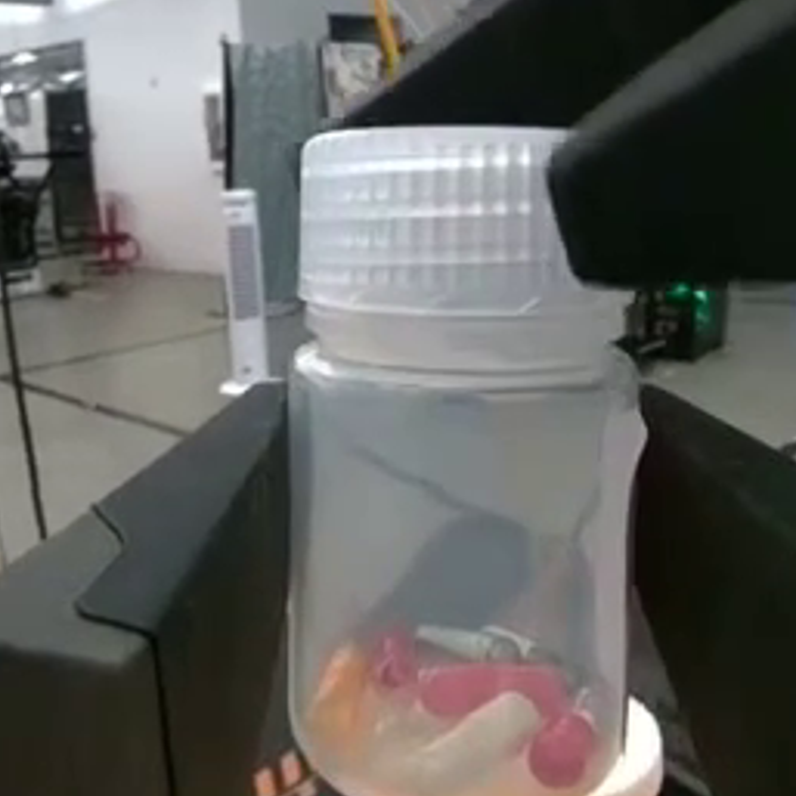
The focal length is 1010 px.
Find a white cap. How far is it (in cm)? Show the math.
Location: (428, 221)
Endpoints: (301, 247), (562, 247)
Size in the image = 562 - 301 = 261 px
Physical size: about 2.4 cm
Depth = focal length * physical size / size in the image = 1010 * 2.4 / 261 = 9.3 cm
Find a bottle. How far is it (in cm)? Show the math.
Location: (463, 388)
Endpoints: (291, 467), (632, 471)
Size in the image = sqrt((632 - 291)^2 + (471 - 467)^2) = 341 px
Physical size: about 3.1 cm
Depth = focal length * physical size / size in the image = 1010 * 3.1 / 341 = 9.2 cm
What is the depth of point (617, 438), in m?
0.088
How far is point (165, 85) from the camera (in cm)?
583.2
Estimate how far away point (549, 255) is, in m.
0.084
